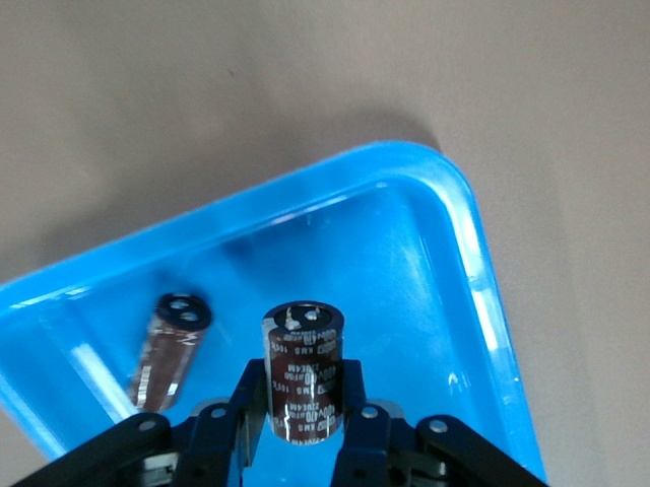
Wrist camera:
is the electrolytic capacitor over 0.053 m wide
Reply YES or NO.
NO
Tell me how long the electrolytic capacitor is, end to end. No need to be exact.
About 0.05 m, I think.
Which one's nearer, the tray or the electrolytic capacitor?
It's the electrolytic capacitor.
